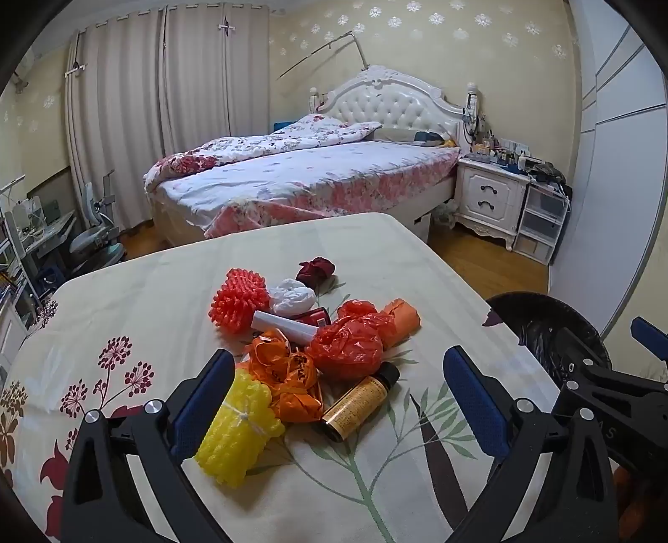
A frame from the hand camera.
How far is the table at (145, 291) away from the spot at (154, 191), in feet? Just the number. 4.5
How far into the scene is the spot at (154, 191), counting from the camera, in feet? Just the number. 4.1
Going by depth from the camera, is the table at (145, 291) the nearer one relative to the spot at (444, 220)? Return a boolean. True
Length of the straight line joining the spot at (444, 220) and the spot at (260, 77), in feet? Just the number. 9.0
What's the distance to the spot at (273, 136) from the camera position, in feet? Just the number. 6.5
